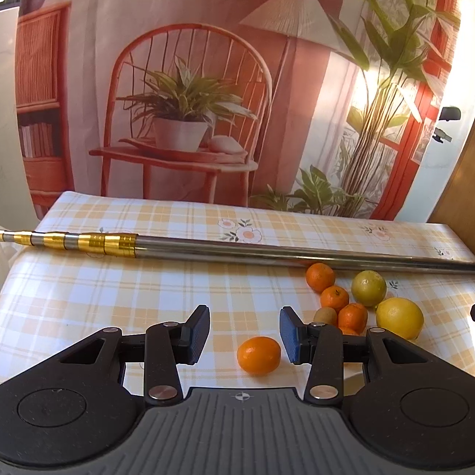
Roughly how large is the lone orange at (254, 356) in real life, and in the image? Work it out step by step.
Real size ≈ 4.0 cm
Edge pixels: (236, 356), (281, 356)
Size in the image = 281 − 236 = 45 px
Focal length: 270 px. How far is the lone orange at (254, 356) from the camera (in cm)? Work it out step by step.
Depth = focal length × real size ÷ size in the image = 270 × 4.0 ÷ 45 = 24.0 cm
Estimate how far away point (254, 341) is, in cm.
23.2
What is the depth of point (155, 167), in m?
0.703
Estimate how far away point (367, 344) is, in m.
0.088
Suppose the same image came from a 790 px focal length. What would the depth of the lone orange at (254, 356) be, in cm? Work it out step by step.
Depth = focal length × real size ÷ size in the image = 790 × 4.0 ÷ 45 = 70.2 cm
